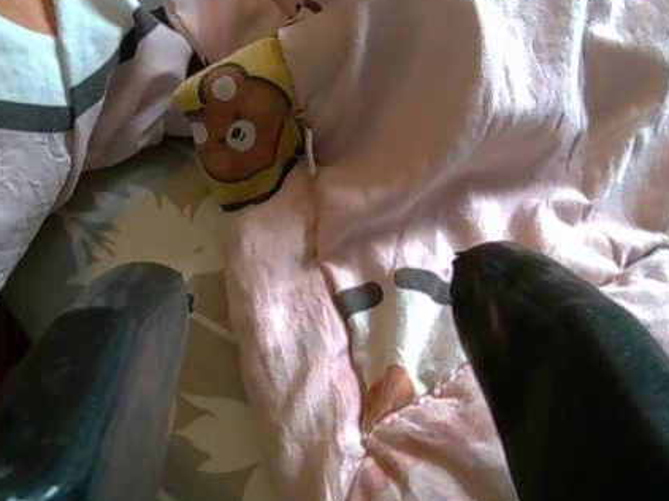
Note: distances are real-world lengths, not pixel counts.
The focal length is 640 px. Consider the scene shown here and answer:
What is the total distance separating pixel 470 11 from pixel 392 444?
0.15 m

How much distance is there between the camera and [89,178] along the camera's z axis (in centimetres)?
28.4

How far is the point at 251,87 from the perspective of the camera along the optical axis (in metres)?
0.24

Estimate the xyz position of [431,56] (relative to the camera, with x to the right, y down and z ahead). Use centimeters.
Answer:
(3.4, -6.9, 22.9)

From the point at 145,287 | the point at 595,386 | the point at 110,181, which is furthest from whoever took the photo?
the point at 110,181

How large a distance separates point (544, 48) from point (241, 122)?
119 mm

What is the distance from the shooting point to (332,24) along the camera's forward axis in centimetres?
23.4

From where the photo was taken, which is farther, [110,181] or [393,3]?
[110,181]

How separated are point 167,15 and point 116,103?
0.04 m

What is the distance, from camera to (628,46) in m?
0.26

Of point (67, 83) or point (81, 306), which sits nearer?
point (81, 306)

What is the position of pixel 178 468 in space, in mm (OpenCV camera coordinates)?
(-67, 94, 265)

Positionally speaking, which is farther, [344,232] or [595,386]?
[344,232]

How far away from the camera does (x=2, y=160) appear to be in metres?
0.23

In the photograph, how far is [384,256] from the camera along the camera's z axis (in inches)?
9.71

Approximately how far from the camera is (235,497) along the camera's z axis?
0.813ft

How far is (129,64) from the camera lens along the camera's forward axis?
0.25 m

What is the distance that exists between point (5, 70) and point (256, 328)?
13.2 centimetres

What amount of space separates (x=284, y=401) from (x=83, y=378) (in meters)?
0.17

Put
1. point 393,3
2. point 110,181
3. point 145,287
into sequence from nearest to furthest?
point 145,287, point 393,3, point 110,181

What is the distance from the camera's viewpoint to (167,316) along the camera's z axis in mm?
87

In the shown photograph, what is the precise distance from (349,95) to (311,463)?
135 millimetres

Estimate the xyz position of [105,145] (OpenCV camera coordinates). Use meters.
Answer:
(-0.096, -0.044, 0.263)
